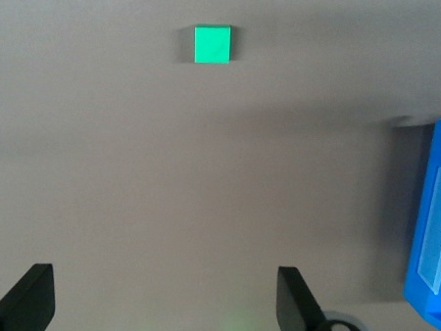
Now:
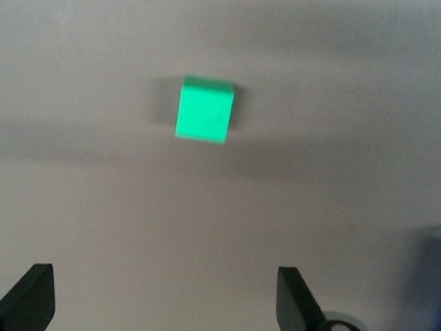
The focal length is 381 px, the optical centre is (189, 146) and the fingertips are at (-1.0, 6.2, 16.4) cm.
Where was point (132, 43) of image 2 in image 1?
[158, 6]
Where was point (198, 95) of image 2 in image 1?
[207, 30]
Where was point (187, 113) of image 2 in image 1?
[200, 44]
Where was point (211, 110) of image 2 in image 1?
[216, 41]
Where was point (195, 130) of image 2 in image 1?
[207, 57]
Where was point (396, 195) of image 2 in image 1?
[364, 96]
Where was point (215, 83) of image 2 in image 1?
[218, 25]
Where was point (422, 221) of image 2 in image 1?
[388, 114]
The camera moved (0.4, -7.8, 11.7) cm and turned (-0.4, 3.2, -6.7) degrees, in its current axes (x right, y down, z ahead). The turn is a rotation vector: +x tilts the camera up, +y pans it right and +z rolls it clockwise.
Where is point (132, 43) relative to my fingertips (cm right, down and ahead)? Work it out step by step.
In image 1: (158, 6)
Lens distortion: small
With the camera's turn undone = (158, 6) rotated by (0.4, -3.2, 6.7) degrees = (153, -2)
Parallax in y = -2 - 43 = -45 px
Pixels from centre = -2 - 146 = -148 px
Depth = (focal length * move down - pixels from centre * move ahead) / parallax = (381 * (-7.8) - (-148) * 11.7) / (-45) = (-2971.8 - (-1731.6)) / (-45) = -1240.2 / (-45) = 27.6 cm
Right of the camera = (x - centre x) * depth / focal length = (132 - 189) * 27.6 / 381 = -4.1 cm
Down from the camera = (y - centre y) * depth / focal length = (43 - 146) * 27.6 / 381 = -7.5 cm
Offset = (right, down, depth) - fingertips = (-4.1, -7.5, 27.6) - (-1.0, 6.2, 16.4) = (-3.1, -13.7, 11.2) cm
Would the fingertips close on that exact spot? no
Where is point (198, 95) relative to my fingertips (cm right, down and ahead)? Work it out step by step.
In image 1: (207, 30)
Lens distortion: small
With the camera's turn undone = (207, 30) rotated by (0.4, -3.2, 6.7) degrees = (199, 29)
Parallax in y = 29 - 95 = -66 px
Pixels from centre = 29 - 146 = -117 px
Depth = (focal length * move down - pixels from centre * move ahead) / parallax = (381 * (-7.8) - (-117) * 11.7) / (-66) = (-2971.8 - (-1368.9)) / (-66) = -1602.9 / (-66) = 24.3 cm
Right of the camera = (x - centre x) * depth / focal length = (198 - 189) * 24.3 / 381 = 0.6 cm
Down from the camera = (y - centre y) * depth / focal length = (95 - 146) * 24.3 / 381 = -3.3 cm
Offset = (right, down, depth) - fingertips = (0.6, -3.3, 24.3) - (-1.0, 6.2, 16.4) = (1.6, -9.5, 7.9) cm
Would the fingertips close on that exact spot? no
